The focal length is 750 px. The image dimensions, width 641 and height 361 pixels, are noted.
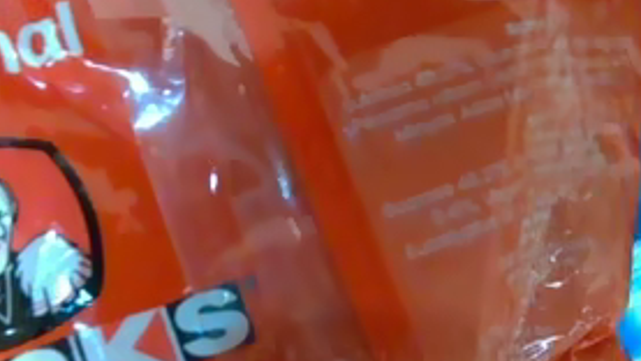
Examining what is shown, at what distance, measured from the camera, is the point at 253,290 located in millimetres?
68

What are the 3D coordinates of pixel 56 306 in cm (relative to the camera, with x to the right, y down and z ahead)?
(-2.2, 1.1, 6.4)

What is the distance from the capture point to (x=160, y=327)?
6.5 cm

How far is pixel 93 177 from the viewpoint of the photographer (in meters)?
0.067

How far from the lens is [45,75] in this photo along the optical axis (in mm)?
69

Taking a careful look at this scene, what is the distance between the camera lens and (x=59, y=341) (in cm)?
6.3

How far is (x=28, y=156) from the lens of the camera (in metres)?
0.066

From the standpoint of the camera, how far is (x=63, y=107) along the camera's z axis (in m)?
0.068

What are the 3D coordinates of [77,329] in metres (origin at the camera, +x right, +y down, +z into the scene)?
(-0.021, 0.013, 0.064)

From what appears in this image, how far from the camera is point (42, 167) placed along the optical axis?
6.6cm

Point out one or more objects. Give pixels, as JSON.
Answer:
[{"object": "orange-red snack packet", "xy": [285, 220]}]
